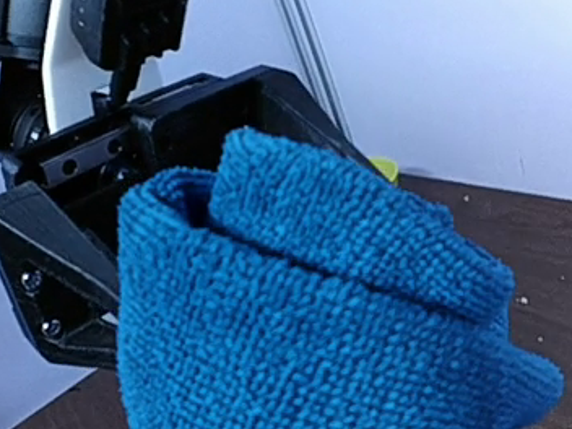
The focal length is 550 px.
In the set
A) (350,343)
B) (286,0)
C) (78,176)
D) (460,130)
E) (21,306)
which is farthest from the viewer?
(286,0)

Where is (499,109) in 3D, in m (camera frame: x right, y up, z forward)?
(0.253, 0.121, 0.609)

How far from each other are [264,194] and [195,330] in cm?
1.9

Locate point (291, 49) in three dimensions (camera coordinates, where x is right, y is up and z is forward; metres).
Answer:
(0.009, 0.245, 0.798)

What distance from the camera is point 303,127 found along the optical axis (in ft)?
0.682

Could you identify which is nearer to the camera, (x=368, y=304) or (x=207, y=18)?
(x=368, y=304)

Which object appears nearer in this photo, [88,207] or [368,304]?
[368,304]

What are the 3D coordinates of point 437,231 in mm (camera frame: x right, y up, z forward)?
(18, -2, 65)

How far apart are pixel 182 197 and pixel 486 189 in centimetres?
65.5

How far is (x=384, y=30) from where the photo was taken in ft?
2.226

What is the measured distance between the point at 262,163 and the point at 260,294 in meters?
0.017

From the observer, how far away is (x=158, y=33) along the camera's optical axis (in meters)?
0.174

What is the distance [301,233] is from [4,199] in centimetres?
12.2

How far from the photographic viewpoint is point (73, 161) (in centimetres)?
18.8

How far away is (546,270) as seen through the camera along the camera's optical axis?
50.6 centimetres

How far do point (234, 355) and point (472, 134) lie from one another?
0.654 m

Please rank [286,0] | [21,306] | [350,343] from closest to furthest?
[350,343] → [21,306] → [286,0]

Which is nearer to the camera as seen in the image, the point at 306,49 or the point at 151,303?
the point at 151,303

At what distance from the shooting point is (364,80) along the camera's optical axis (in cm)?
75.9

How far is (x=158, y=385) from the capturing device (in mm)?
69

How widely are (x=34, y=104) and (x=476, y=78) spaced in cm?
52.2

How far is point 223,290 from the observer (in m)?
0.064

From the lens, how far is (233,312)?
6.4cm
